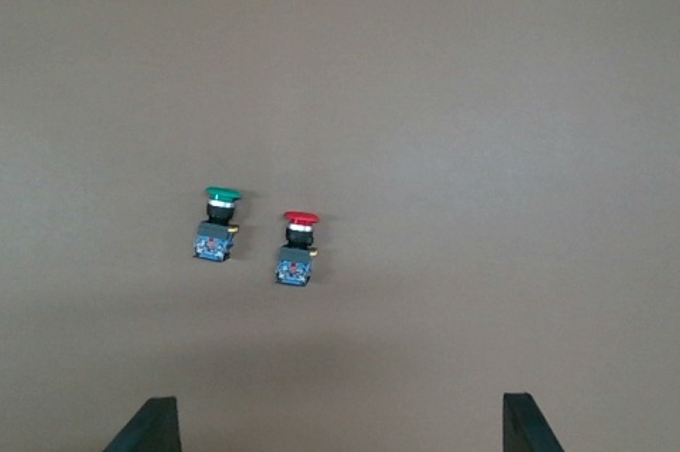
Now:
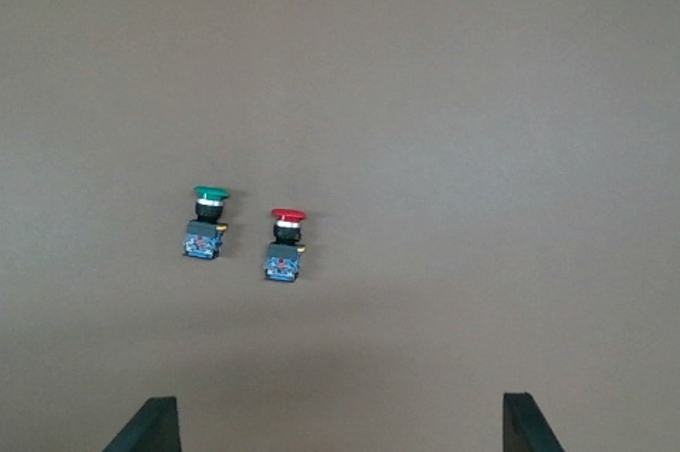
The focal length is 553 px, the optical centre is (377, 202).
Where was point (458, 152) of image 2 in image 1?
[474, 157]
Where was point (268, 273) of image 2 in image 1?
[279, 277]
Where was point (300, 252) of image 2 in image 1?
[313, 256]
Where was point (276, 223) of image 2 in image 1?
[288, 226]
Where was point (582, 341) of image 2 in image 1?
[595, 351]
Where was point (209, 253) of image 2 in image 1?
[220, 255]
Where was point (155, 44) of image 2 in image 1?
[167, 41]
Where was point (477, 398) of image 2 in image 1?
[487, 406]
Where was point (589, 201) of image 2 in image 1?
[606, 209]
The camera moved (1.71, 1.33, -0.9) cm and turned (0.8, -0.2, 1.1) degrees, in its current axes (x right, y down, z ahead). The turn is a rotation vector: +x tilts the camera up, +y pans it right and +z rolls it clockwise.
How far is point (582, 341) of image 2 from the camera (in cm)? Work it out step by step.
In image 1: (595, 351)
Lens distortion: small
With the camera's turn undone = (595, 351) rotated by (-0.8, 0.2, -1.1) degrees = (601, 355)
Parallax in x = 601 - 582 = 19 px
Pixels from centre = 601 - 377 = 224 px
Depth = (focal length · move right - pixels from centre · move ahead) / parallax = (553 · 1.71 - 224 · (-0.9)) / 19 = (945.63 - (-201.6)) / 19 = 1147.23 / 19 = 60.4 cm
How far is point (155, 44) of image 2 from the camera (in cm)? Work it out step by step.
In image 1: (167, 41)
Lens distortion: small
With the camera's turn undone = (167, 41) rotated by (-0.8, 0.2, -1.1) degrees = (167, 54)
Parallax in x = 167 - 155 = 12 px
Pixels from centre = 167 - 377 = -210 px
Depth = (focal length · move right - pixels from centre · move ahead) / parallax = (553 · 1.71 - (-210) · (-0.9)) / 12 = (945.63 - 189) / 12 = 756.63 / 12 = 63.1 cm
